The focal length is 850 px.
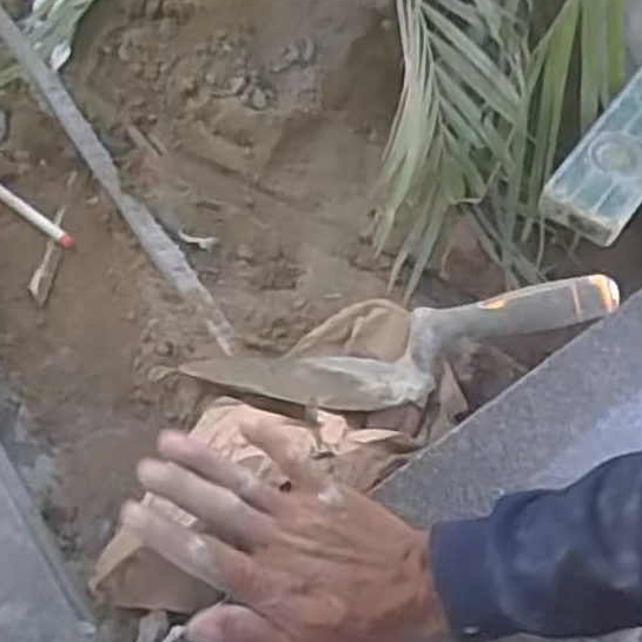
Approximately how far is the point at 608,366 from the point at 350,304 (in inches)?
8.85

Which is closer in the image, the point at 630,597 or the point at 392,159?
the point at 630,597

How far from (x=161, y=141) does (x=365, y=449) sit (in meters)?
0.356

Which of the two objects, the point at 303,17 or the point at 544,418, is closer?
the point at 544,418

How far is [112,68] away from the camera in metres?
0.795

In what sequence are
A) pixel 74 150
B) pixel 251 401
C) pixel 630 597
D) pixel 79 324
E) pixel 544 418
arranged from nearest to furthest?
pixel 630 597
pixel 544 418
pixel 251 401
pixel 79 324
pixel 74 150

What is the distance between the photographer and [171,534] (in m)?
0.477

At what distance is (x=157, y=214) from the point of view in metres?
0.754

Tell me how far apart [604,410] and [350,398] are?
0.175 meters

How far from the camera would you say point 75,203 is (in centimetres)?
77.3

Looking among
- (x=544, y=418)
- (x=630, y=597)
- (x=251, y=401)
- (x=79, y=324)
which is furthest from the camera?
(x=79, y=324)

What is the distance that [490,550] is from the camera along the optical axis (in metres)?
0.450

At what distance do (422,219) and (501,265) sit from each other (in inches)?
3.40

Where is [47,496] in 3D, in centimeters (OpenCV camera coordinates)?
(-20.5, 13.1, 65.2)

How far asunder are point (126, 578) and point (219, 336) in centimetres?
20.5

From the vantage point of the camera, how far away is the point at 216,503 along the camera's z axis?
0.486 m

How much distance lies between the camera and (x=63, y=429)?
0.673 metres

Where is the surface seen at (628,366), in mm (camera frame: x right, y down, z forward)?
(213, 31, 597)

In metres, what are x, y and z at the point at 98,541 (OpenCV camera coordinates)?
(-0.162, 0.160, 0.636)

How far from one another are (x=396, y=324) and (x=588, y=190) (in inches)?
7.46

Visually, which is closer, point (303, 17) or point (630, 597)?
point (630, 597)

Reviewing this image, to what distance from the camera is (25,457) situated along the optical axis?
661mm

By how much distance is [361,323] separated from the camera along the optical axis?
70.8 cm
